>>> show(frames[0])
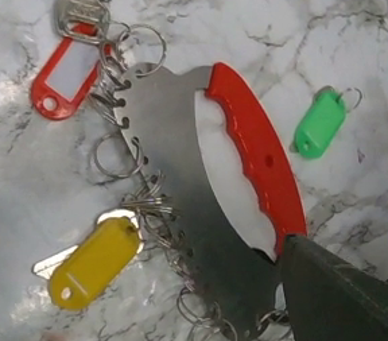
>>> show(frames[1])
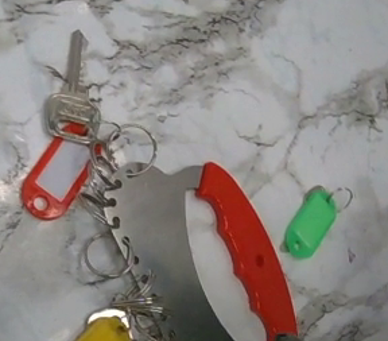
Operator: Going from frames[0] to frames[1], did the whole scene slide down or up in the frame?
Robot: Down.
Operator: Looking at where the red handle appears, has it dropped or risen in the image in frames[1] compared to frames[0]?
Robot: Dropped.
